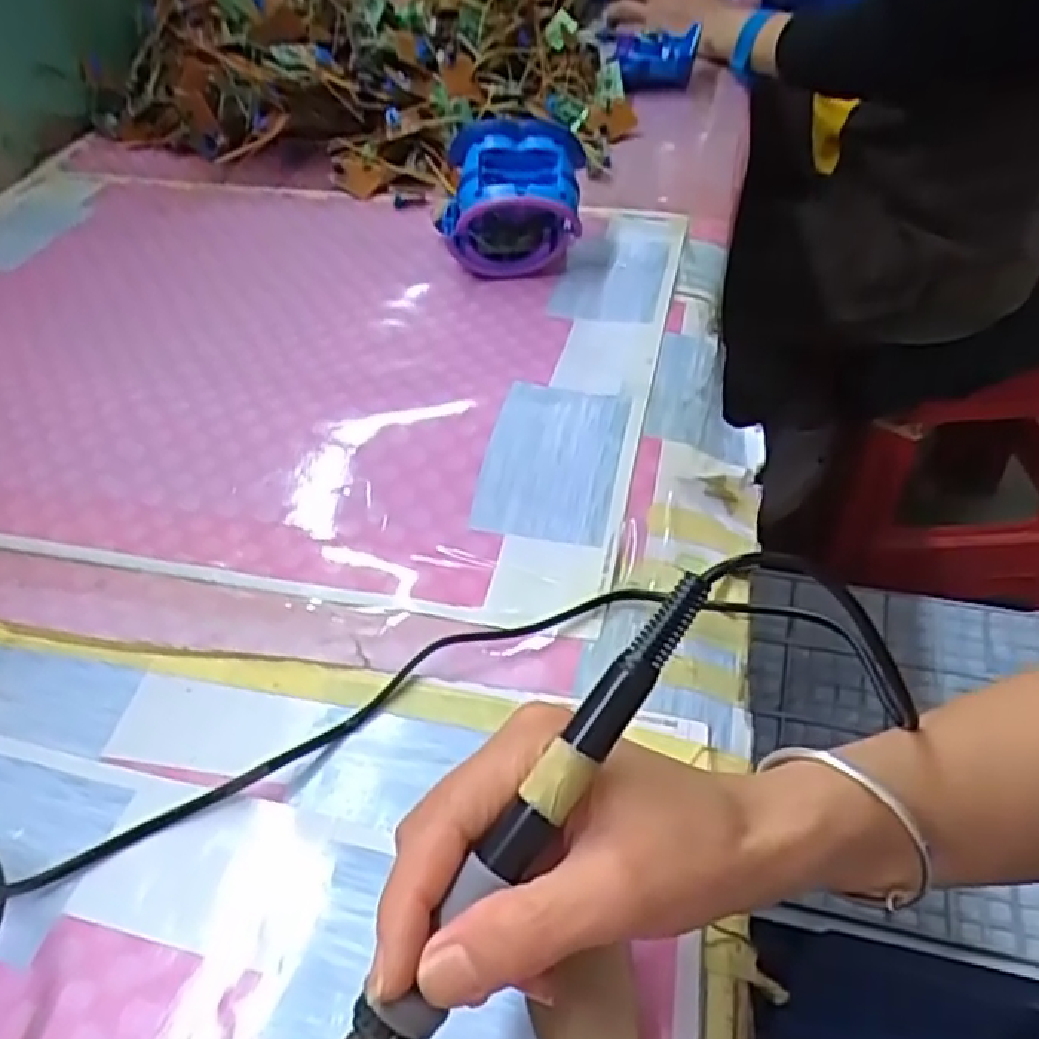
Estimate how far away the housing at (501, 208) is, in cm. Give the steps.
Endpoints: (508, 118), (508, 278)
Real span ≈ 10.7 cm
Span in pixels = 278 - 118 = 160 px
Focal length ≈ 910 px
Distance = focal length * real span / span in pixels = 910 * 10.7 / 160 = 60.9 cm
